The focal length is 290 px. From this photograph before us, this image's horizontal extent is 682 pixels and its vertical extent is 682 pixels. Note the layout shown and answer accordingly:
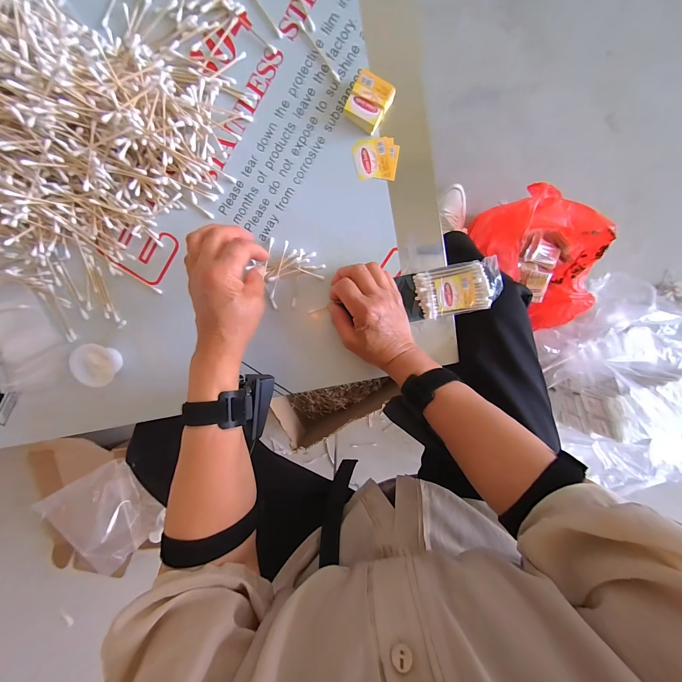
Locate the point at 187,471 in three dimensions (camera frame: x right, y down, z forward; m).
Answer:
(-0.139, 0.118, 0.265)

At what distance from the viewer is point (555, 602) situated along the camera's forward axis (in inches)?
6.54

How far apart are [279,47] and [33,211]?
0.34 meters

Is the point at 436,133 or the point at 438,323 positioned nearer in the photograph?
the point at 438,323

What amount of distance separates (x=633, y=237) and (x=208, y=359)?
1.37 m

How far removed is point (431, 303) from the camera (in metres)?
0.36

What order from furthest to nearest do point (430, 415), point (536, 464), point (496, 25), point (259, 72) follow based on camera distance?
1. point (496, 25)
2. point (259, 72)
3. point (430, 415)
4. point (536, 464)

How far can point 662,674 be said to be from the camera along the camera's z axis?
136 mm

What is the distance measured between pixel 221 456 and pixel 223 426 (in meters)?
0.03

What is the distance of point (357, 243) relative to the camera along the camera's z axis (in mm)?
367

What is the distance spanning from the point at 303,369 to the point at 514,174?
0.80m

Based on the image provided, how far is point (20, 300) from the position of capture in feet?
1.21

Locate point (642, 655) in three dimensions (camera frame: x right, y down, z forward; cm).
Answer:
(14.6, 15.3, 14.2)

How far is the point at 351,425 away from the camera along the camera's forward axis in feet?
2.90

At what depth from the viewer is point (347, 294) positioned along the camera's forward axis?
32.5 centimetres

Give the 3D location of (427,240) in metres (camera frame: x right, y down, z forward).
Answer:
(0.108, -0.125, 0.364)

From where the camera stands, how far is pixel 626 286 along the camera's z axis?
72.0 cm

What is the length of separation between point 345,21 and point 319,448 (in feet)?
2.90

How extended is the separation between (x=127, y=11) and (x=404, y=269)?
1.376 feet

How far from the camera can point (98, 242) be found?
0.36 metres

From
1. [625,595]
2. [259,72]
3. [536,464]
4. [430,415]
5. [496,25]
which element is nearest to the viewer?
[625,595]

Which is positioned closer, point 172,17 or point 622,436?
point 172,17

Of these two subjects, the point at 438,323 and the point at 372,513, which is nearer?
the point at 372,513
